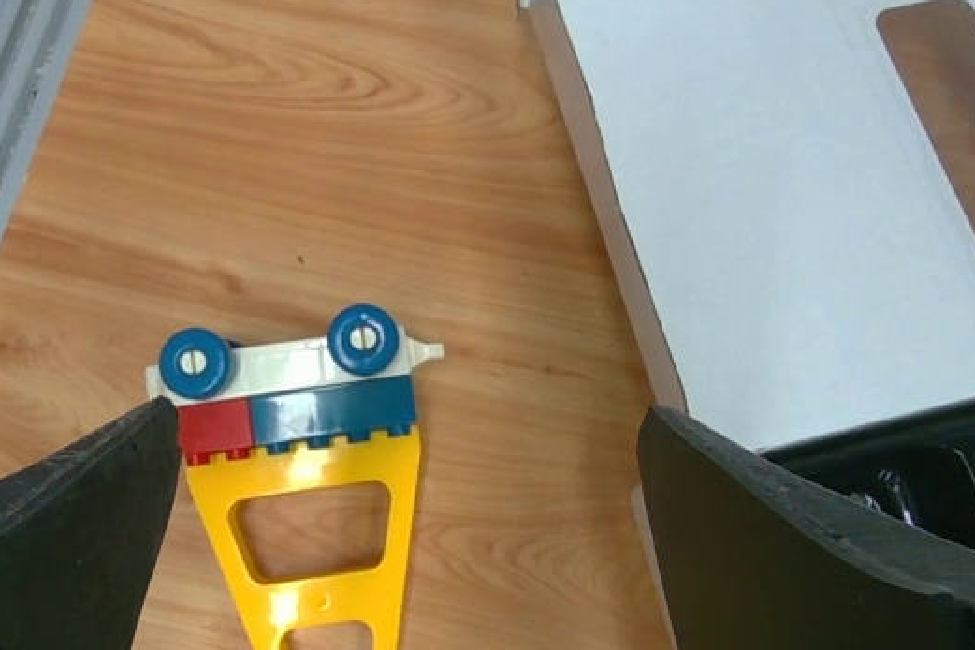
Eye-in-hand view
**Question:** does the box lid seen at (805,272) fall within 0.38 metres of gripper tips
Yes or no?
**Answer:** Yes.

